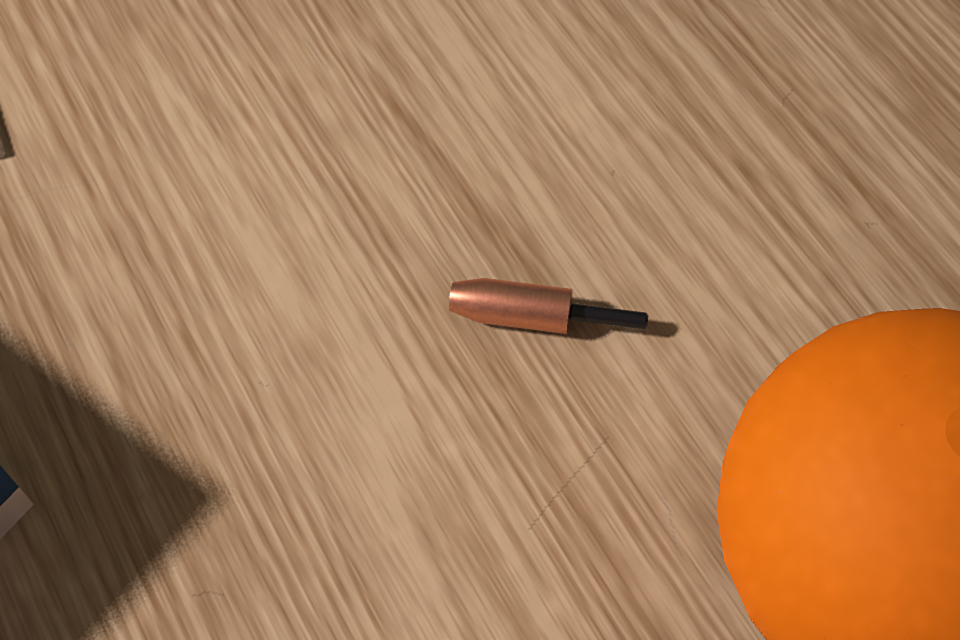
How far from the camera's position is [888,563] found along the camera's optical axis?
227mm

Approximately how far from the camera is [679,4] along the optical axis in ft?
1.21

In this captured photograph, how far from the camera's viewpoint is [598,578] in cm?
29.3

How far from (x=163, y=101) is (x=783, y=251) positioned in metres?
0.16

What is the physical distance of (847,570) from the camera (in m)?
0.23

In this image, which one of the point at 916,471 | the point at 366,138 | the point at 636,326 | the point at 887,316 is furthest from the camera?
the point at 366,138

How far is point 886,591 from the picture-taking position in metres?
0.23

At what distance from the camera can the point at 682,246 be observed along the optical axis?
333mm

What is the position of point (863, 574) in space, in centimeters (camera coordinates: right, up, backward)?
(6.4, -4.2, -22.9)

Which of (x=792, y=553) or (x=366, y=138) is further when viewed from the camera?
(x=366, y=138)

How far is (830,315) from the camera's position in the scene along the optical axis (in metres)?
0.32

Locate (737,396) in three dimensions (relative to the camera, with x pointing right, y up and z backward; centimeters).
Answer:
(5.8, -1.7, -31.3)

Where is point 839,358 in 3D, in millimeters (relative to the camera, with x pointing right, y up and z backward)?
(64, -7, -247)

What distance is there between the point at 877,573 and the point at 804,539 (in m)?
0.01

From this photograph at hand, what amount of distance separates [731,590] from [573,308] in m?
0.07

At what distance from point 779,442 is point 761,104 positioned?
0.440 feet

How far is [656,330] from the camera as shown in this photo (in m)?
0.32

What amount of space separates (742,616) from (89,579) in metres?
0.14

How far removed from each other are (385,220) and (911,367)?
0.14m

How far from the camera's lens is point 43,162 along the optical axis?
0.35 metres

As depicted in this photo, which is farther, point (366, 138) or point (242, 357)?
point (366, 138)

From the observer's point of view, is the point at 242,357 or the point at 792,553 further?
the point at 242,357

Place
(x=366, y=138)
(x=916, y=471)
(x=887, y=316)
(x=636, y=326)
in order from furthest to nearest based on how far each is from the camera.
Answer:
(x=366, y=138) → (x=636, y=326) → (x=887, y=316) → (x=916, y=471)
